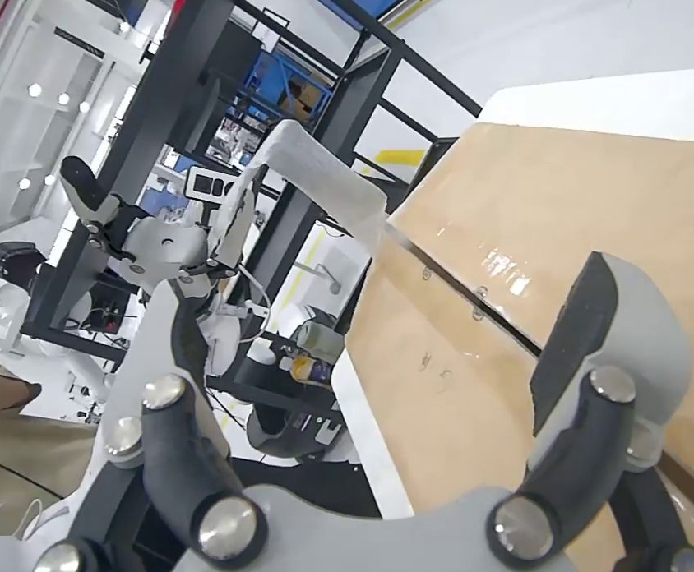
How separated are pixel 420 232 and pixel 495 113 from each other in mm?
392

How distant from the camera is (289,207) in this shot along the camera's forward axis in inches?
37.17

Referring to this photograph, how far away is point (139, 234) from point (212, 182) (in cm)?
10.3

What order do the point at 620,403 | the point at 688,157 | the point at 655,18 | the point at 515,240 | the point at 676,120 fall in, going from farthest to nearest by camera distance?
the point at 655,18, the point at 676,120, the point at 515,240, the point at 688,157, the point at 620,403

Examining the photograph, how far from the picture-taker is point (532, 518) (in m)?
0.06

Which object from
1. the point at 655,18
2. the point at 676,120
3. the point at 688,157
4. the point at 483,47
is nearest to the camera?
the point at 688,157

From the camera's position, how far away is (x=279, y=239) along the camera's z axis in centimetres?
88.9

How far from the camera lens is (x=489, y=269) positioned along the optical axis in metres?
0.25

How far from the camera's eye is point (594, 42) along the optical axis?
1262 millimetres

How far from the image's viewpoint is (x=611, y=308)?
7.6 cm

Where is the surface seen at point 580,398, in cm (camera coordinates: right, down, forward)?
(4.2, 2.1, 7.0)

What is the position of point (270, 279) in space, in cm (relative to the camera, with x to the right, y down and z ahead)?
(-14.6, -0.5, 78.3)

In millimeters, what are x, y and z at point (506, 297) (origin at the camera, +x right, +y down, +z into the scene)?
(92, 10, 230)

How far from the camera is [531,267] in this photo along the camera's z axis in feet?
0.72

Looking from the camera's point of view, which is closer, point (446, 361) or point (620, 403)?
point (620, 403)

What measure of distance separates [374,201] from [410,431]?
191 mm

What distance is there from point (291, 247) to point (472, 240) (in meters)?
0.53

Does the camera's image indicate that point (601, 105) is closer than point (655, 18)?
Yes

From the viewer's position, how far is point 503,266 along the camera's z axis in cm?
24.1

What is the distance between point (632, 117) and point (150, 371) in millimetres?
489

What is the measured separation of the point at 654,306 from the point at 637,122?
421 mm

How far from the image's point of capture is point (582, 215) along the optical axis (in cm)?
20.2

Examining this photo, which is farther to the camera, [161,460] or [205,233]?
[205,233]
